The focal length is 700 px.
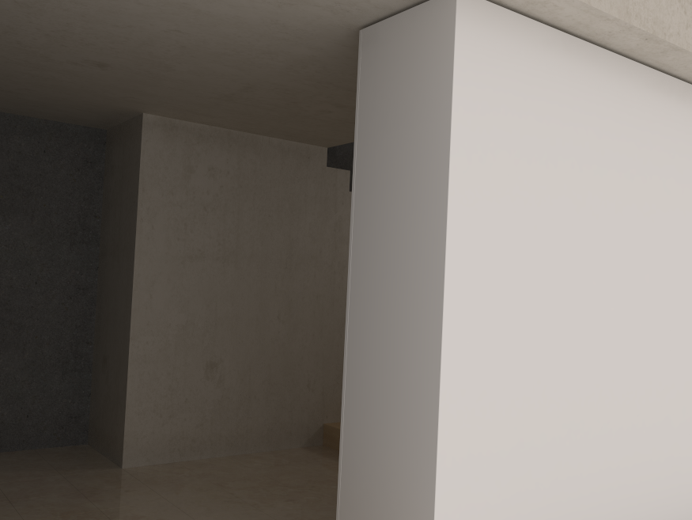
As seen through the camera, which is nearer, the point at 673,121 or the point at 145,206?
the point at 673,121

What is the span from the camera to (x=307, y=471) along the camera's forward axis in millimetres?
5046

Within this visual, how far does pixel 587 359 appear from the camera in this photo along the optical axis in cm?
312

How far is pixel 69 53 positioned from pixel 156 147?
1.37 metres

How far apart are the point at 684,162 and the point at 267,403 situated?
11.4 ft

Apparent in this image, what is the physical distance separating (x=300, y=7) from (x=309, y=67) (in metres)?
0.81

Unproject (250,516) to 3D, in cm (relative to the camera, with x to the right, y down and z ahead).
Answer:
(-55, 147, 402)

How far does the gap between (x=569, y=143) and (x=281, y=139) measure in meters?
3.04

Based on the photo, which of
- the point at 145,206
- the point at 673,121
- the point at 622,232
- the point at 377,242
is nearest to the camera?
the point at 377,242

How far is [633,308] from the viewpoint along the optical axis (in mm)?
3337

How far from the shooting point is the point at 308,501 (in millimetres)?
4349

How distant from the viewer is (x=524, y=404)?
2.87m

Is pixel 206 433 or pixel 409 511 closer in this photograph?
pixel 409 511

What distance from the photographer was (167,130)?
200 inches

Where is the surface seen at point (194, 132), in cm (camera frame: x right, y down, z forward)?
(-112, -95, 521)

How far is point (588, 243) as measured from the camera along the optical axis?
313cm

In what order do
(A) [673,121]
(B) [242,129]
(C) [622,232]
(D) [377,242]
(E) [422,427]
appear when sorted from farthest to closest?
(B) [242,129], (A) [673,121], (C) [622,232], (D) [377,242], (E) [422,427]

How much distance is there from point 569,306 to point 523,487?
0.79 meters

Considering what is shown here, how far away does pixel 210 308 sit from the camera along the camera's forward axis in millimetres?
5281

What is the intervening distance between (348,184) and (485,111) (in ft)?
11.0

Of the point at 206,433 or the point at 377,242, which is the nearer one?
the point at 377,242

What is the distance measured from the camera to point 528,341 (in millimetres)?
2881

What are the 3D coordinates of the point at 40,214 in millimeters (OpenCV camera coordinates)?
(-2315, -348, 5316)
